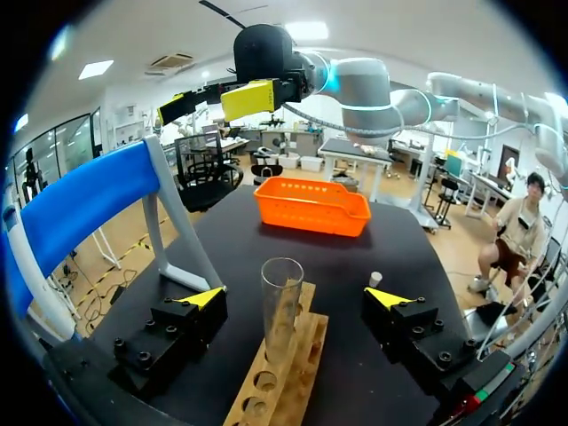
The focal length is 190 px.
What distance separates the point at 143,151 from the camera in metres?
0.17

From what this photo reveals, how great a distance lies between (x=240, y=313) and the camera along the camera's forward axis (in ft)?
0.90

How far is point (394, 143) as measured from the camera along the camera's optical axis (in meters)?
4.14

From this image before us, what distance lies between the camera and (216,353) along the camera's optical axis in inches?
8.16

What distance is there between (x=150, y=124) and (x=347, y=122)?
5.09m

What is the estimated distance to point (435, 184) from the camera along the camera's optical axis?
370.5 centimetres

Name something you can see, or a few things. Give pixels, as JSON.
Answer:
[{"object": "clear glass test tube", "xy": [280, 306]}]

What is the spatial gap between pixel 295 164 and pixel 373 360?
3.59 metres

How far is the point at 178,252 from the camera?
0.39 metres

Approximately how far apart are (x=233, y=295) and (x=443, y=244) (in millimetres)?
2321

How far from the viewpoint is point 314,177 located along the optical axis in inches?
127.48

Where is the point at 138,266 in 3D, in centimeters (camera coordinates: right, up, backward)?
(-139.0, -40.8, -123.7)

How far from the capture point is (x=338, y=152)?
1.60 metres

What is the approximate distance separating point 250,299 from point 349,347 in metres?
0.18

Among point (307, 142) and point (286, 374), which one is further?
point (307, 142)

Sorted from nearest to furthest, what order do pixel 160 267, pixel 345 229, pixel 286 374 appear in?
pixel 286 374 < pixel 160 267 < pixel 345 229

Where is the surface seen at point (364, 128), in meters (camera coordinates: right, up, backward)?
(0.128, 0.167, -0.290)

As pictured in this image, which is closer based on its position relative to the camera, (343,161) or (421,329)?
(421,329)
